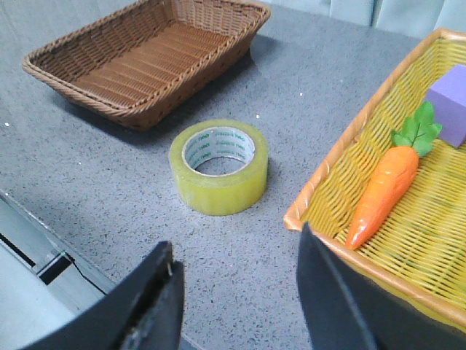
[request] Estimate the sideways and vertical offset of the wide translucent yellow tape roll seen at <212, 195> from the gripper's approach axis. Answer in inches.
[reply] It's 0.9 in to the left and 3.5 in down.
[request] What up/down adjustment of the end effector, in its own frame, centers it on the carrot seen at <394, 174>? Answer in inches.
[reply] The up/down move of the end effector in its own frame that lines it up with the carrot seen at <394, 174> is 2.6 in down.
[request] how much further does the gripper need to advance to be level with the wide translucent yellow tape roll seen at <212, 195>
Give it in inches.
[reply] Close to 9.5 in.
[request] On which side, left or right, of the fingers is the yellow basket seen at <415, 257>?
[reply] Hmm, right.
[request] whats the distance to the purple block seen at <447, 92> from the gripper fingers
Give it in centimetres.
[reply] It measures 39.4 cm.
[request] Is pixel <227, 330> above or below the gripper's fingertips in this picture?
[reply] In the picture, pixel <227, 330> is below the gripper's fingertips.
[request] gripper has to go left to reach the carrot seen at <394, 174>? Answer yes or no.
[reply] no
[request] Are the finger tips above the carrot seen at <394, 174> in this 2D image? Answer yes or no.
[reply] No.
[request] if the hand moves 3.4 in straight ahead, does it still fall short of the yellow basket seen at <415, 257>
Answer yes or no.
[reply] yes
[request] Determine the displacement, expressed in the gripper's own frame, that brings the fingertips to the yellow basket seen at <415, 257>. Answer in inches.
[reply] Measured from the fingertips in gripper coordinates, the yellow basket seen at <415, 257> lies 6.7 in to the right, 5.1 in down and 7.6 in forward.
